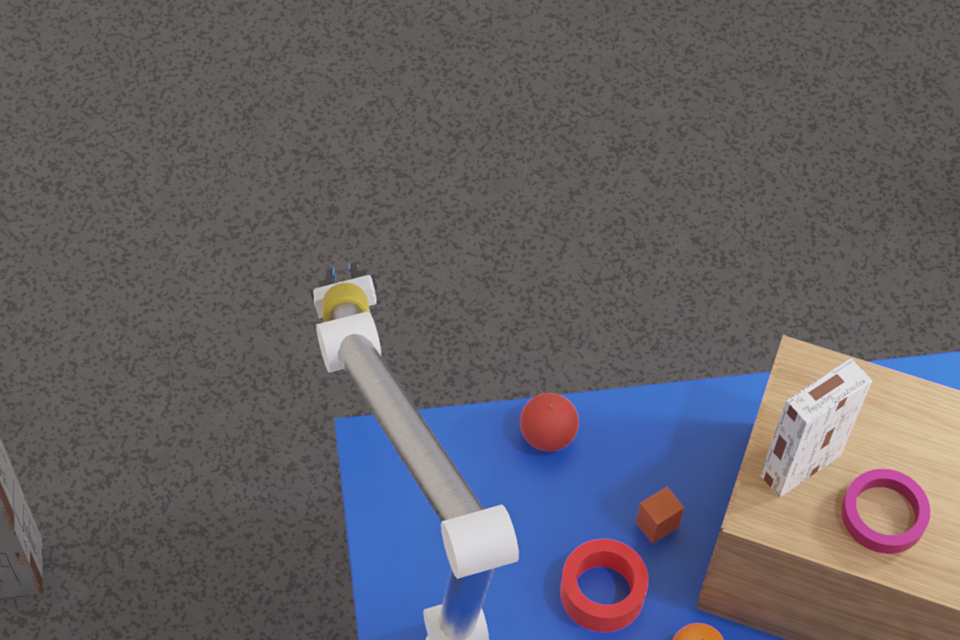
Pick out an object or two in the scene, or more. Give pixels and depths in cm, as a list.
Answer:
- box (815, 427): 205.9 cm

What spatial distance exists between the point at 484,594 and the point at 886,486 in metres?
0.530

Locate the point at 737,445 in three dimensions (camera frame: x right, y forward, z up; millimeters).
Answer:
(357, 2489, -174)

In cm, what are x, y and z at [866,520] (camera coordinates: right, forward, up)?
(46.7, 217.2, -24.2)

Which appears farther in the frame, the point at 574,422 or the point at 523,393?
the point at 523,393

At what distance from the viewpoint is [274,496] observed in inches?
130.46

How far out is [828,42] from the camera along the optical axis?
3.941 m

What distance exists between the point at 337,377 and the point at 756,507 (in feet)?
4.654

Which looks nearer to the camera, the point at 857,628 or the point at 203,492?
the point at 857,628

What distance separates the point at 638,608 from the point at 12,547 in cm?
121.6

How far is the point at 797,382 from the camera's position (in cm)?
227.3

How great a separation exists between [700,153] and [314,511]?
44.84 inches

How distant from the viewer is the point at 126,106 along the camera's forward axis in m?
3.792

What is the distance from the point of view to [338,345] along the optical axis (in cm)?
218.3

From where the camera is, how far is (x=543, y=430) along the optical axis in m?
2.421

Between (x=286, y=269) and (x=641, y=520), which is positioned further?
(x=286, y=269)

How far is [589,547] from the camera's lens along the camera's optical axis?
7.700 feet

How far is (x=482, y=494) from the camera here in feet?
7.997
